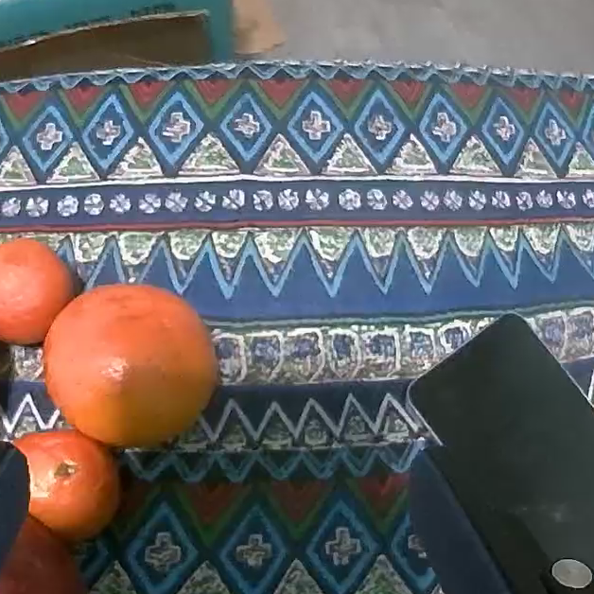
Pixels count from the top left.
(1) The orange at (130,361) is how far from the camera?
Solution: About 0.203 metres.
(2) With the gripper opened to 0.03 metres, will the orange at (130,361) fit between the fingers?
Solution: Nope.
